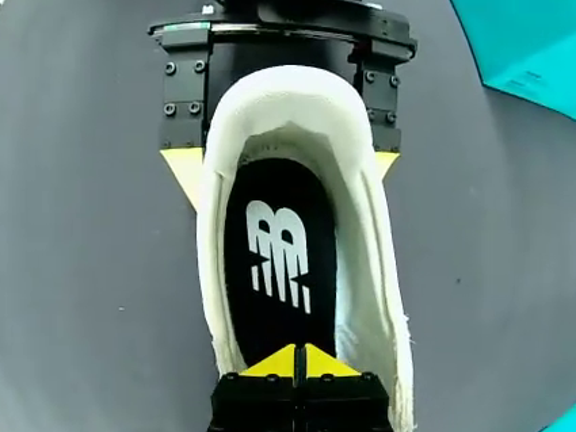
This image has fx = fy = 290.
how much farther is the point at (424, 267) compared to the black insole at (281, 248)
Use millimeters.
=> 42
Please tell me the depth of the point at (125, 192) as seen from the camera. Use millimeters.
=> 174
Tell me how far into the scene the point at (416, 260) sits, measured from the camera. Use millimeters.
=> 181
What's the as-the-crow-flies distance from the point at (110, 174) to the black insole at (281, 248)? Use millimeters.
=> 136
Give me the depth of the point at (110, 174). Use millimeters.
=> 174
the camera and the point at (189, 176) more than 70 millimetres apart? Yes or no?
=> yes
